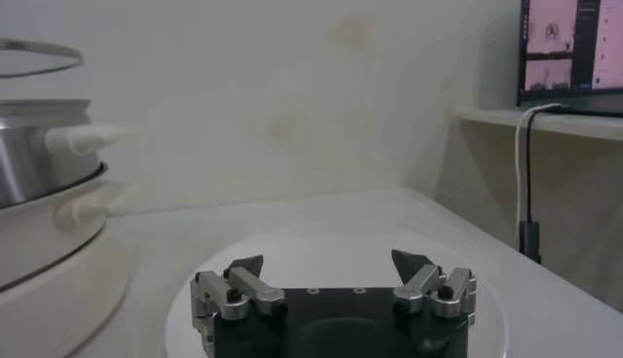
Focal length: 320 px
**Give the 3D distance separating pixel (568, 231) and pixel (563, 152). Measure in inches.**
roughly 7.3 inches

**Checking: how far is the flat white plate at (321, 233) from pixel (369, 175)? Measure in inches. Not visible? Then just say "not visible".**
roughly 11.7 inches

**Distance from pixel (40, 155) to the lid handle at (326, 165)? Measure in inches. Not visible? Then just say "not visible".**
not visible

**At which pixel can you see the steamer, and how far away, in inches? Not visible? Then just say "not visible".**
(39, 146), 10.0 inches

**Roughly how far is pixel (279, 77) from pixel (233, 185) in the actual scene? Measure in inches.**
roughly 9.3 inches

